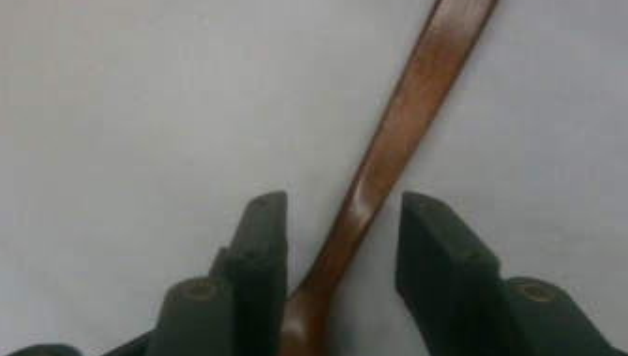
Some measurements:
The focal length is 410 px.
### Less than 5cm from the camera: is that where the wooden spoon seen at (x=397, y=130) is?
No.

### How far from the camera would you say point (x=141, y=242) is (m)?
In camera coordinates, point (x=141, y=242) has a depth of 0.127m.

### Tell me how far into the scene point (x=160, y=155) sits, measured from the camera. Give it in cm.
The distance from the camera to point (x=160, y=155) is 12.9cm.

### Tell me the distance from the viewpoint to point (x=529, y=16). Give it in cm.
The camera sees point (x=529, y=16) at a depth of 12.0cm.

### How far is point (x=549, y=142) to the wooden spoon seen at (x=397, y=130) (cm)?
Measured point to point, point (x=549, y=142) and the wooden spoon seen at (x=397, y=130) are 4.3cm apart.

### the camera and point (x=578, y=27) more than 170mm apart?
No.

